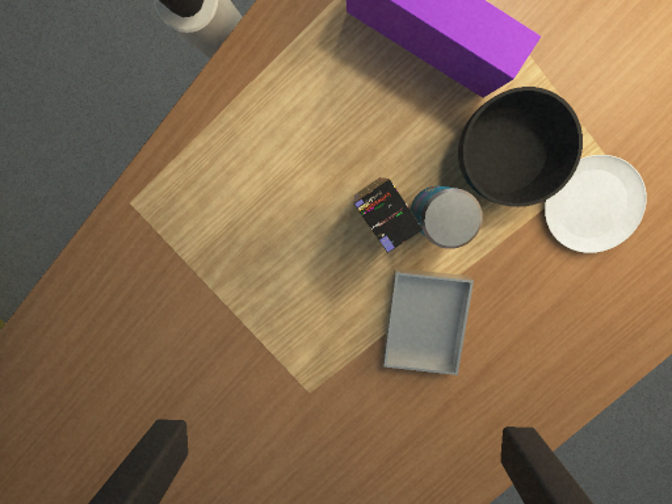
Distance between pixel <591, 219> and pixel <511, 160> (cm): 14.7
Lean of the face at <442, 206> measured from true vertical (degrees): 90
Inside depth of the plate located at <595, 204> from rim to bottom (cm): 0.8
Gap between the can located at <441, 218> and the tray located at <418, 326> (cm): 5.4
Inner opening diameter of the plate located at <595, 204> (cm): 13.6
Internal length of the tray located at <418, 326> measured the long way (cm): 14.2
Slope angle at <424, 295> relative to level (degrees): 0
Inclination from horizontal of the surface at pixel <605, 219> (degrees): 0
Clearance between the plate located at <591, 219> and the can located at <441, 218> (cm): 11.6
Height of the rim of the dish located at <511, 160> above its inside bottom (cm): 6.1
